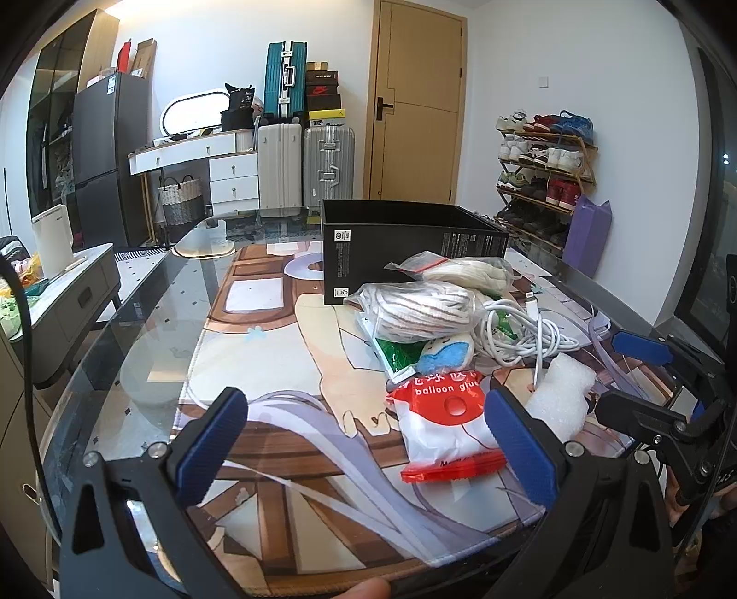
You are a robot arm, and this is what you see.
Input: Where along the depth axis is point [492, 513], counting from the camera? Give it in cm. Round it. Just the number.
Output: 10
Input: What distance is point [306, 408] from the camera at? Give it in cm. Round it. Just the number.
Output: 15
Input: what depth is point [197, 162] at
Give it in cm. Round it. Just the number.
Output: 171
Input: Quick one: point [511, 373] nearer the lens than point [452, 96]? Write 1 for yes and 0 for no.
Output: 1
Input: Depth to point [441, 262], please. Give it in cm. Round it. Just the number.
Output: 20
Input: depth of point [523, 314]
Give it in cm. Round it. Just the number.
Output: 17
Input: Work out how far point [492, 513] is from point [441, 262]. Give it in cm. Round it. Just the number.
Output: 17
